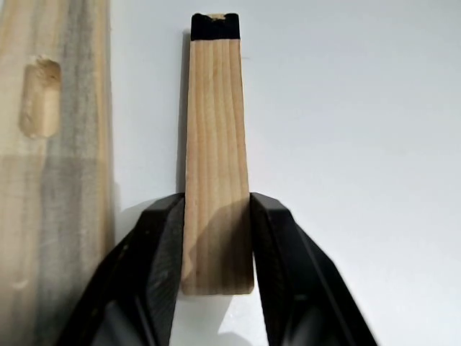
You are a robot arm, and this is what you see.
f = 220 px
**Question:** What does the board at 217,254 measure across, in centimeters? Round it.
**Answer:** about 3 centimeters

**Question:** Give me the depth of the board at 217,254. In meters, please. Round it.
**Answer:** about 0.09 meters

